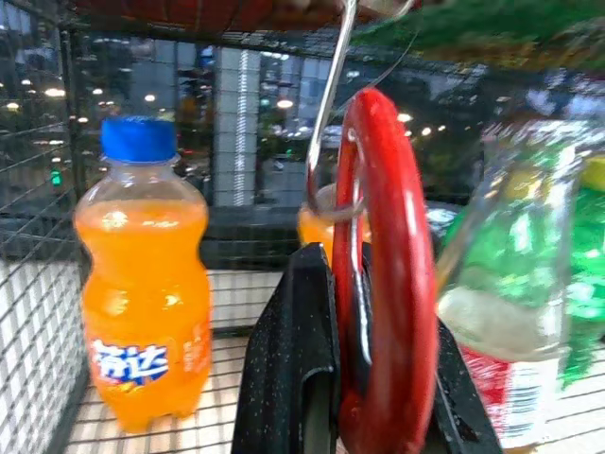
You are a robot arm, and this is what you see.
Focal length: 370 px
distance from camera to point (x=164, y=243)? Tell me briefly.
Answer:
Somewhere near 17.5 cm.
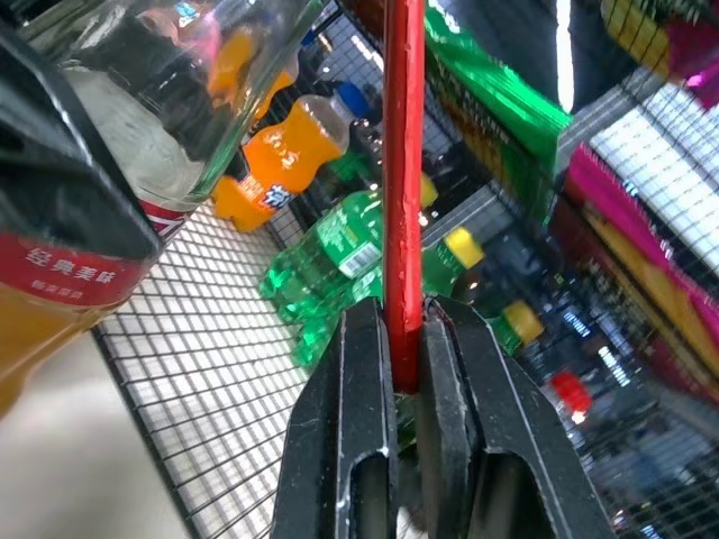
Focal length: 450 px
distance from camera to the red bottle opener @ (x=404, y=168)? Tell me briefly.
Answer:
Somewhere near 8.7 cm.
